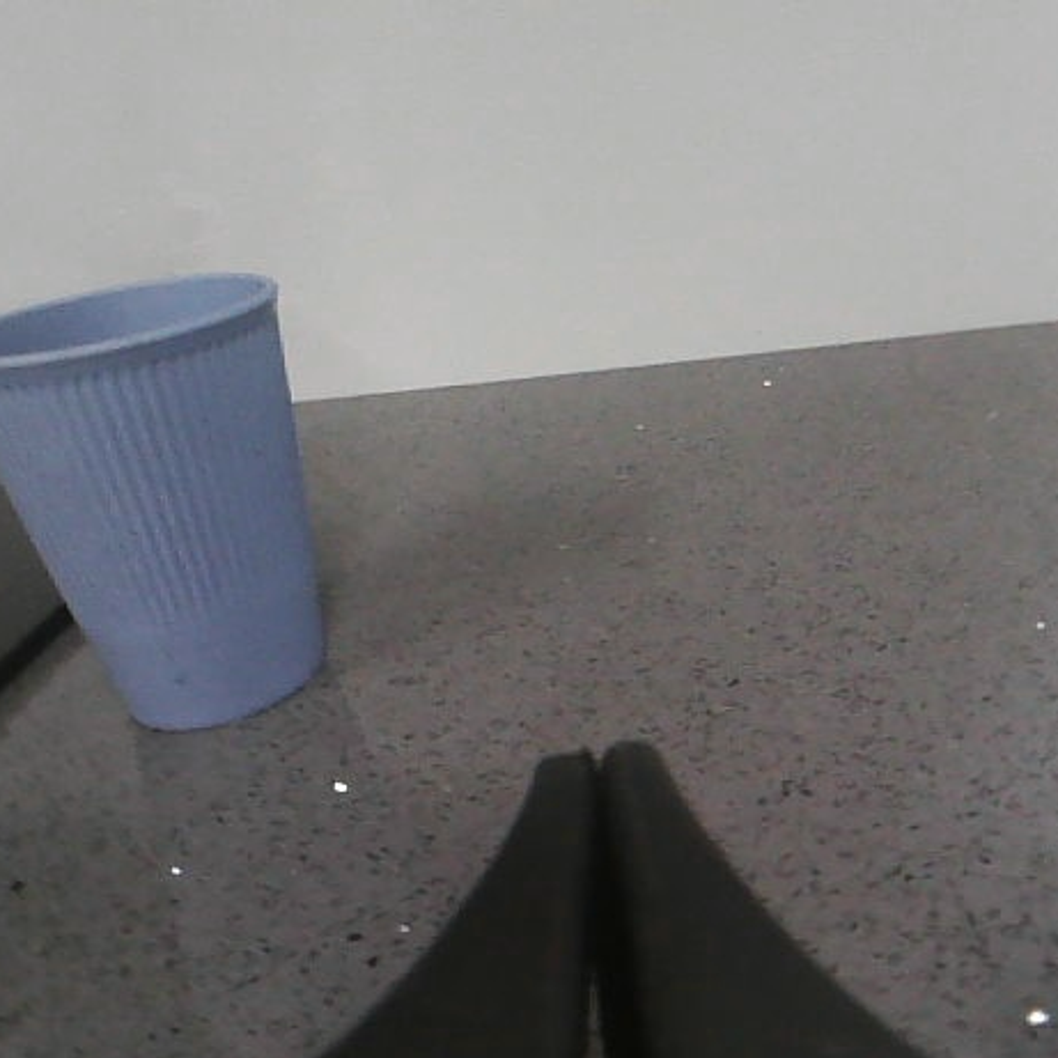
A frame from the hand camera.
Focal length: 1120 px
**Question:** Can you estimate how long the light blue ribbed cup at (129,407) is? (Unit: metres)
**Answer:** 0.124 metres

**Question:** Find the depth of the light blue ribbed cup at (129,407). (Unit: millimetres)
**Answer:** 260 millimetres

